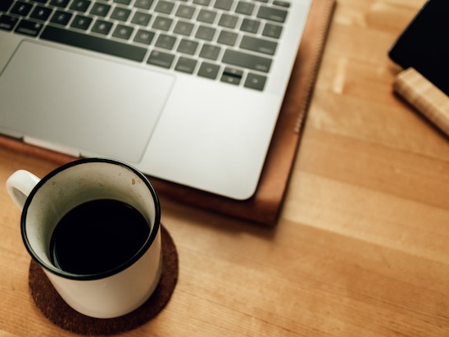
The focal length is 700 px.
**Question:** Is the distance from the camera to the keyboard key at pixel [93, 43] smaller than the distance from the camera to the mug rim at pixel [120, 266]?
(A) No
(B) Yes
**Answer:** (A)

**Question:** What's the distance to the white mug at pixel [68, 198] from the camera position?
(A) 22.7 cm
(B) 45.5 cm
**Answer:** (B)

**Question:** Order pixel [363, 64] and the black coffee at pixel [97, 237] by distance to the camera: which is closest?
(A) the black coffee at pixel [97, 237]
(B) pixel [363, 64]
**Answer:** (A)

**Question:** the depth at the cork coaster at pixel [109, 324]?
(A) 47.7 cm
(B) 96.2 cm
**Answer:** (A)

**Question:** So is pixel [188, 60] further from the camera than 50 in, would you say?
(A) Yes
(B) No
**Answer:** (B)

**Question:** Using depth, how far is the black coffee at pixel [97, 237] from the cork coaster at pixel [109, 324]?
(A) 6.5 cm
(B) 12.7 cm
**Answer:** (A)

